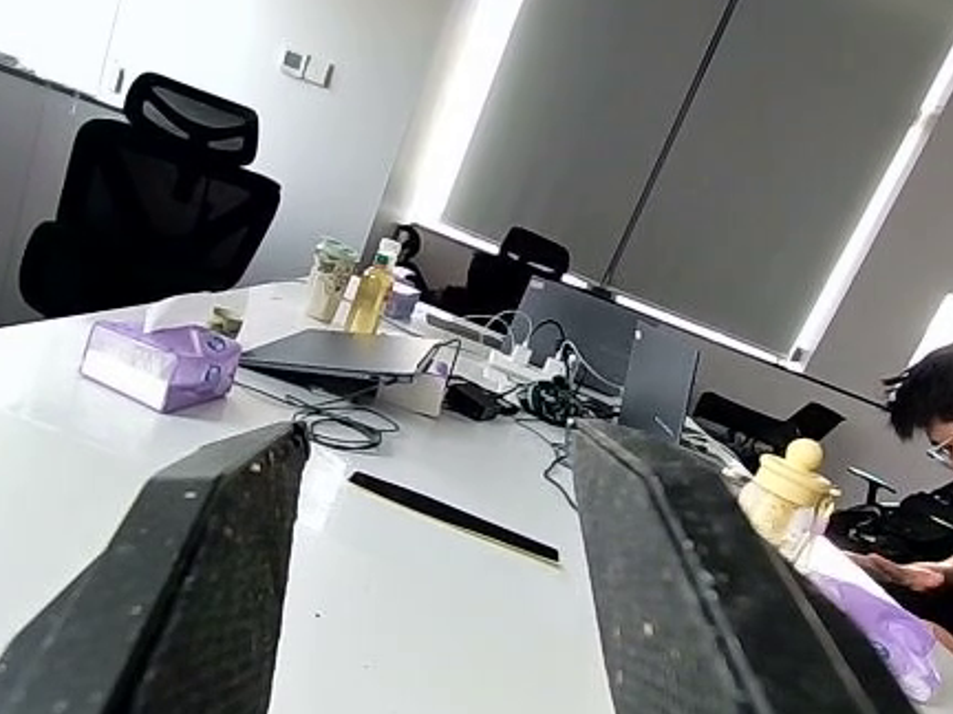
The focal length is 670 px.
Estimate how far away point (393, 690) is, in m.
0.39
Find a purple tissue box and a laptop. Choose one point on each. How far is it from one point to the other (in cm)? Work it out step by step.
Purple tissue box: at (173, 369), depth ≈ 61.7 cm
Laptop: at (665, 362), depth ≈ 91.2 cm
Offset in the image plane ≈ 56.2 cm
Depth offset = 91.2 - 61.7 = 29.5 cm
Distance = √(offset in the image plane² + depth offset²) = √(56.2² + 29.5²) = 63.5 cm
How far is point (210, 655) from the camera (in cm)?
6.5
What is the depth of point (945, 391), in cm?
101.2
